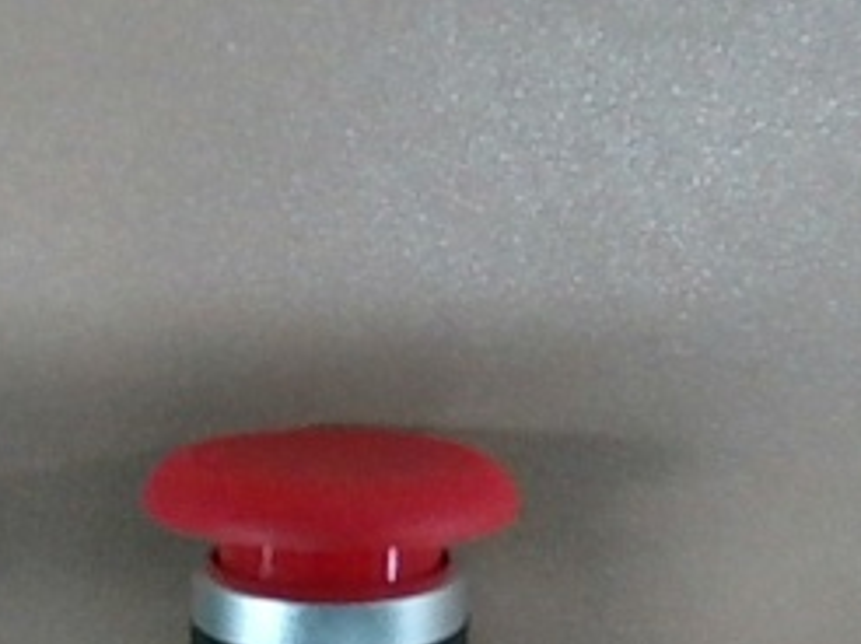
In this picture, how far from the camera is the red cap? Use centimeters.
About 14.1 cm.
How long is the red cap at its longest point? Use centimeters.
About 3.9 cm.
